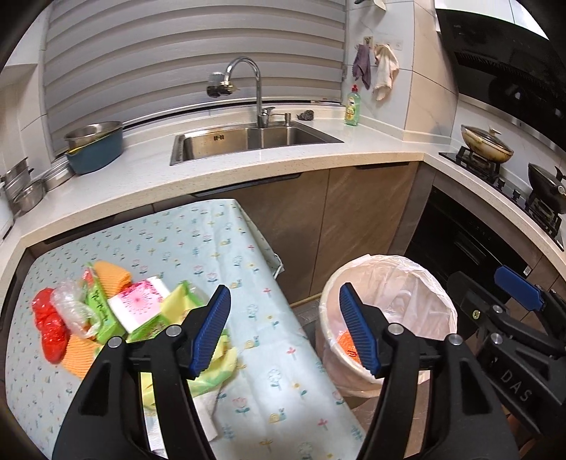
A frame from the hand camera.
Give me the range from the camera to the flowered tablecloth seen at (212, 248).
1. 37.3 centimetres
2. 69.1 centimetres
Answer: 1
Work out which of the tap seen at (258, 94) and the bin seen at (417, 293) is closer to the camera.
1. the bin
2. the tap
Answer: 1
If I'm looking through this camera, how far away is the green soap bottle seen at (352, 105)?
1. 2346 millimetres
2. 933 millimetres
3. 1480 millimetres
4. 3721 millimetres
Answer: 2
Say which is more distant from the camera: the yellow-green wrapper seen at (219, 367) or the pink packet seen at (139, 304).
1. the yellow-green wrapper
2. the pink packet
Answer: 2
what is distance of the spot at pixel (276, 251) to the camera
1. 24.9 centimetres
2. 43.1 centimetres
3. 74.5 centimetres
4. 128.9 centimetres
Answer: 3
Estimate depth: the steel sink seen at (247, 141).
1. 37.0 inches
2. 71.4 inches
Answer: 1
